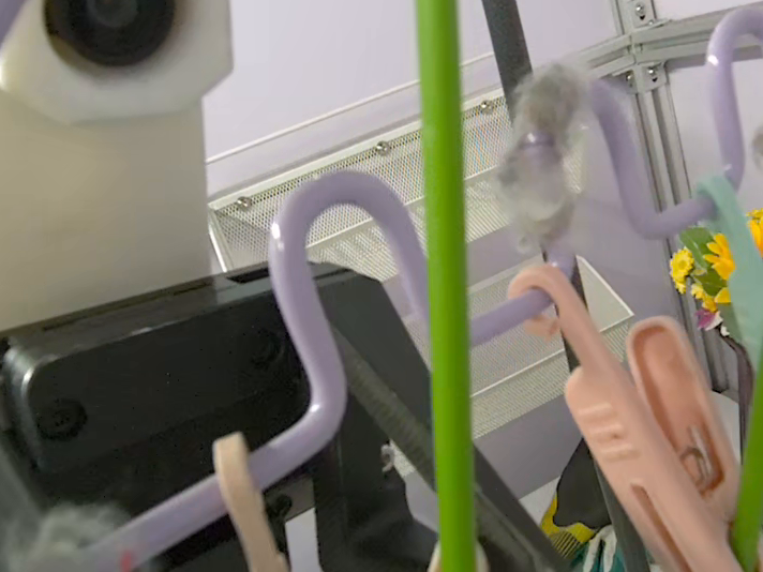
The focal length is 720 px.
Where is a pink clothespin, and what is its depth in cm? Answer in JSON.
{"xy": [648, 423], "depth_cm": 12.6}
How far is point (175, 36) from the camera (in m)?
0.12
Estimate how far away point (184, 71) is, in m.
0.12
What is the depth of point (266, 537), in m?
0.10
